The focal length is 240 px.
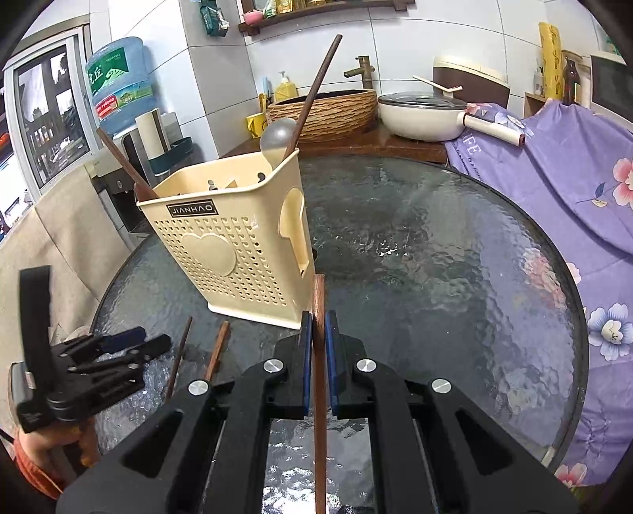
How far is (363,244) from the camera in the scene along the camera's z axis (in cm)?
32.2

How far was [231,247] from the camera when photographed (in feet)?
0.58

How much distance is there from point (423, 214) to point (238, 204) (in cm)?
30.1

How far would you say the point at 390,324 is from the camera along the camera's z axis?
225 millimetres

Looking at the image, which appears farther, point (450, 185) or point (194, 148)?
point (194, 148)

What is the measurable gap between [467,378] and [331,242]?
0.787 feet

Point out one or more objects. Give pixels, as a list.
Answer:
- round glass table [456, 277]

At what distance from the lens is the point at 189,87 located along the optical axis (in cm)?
65.8

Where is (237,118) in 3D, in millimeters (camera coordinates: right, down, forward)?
(-344, -606, 906)

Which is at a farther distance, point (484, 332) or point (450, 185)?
point (450, 185)

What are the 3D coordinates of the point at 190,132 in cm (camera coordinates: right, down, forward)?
(-51.0, -50.1, 79.8)

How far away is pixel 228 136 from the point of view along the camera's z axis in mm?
875

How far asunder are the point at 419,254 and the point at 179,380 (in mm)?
318

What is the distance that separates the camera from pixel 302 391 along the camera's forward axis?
2.74 inches

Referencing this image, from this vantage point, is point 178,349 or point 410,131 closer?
point 178,349

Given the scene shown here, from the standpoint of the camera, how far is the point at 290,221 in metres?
0.18

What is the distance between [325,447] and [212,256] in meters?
0.16

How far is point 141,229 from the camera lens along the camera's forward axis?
2.850ft
